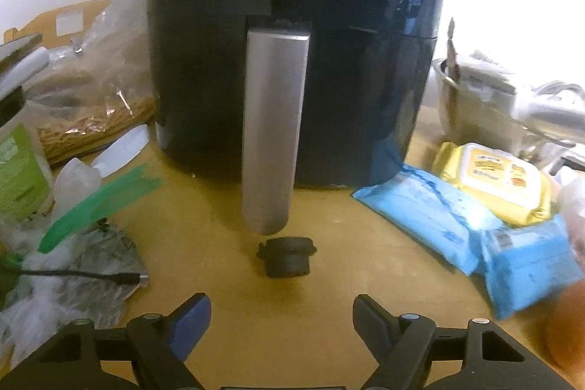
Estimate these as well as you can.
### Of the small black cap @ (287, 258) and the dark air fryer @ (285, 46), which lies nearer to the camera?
The dark air fryer.

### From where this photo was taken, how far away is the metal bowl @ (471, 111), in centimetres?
I'd say 29 centimetres.

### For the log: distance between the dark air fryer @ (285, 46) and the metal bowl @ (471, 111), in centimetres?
The distance is about 25 centimetres.

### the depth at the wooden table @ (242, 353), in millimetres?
Estimated at 184 millimetres.

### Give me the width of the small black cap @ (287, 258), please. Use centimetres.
Just about 3 centimetres.

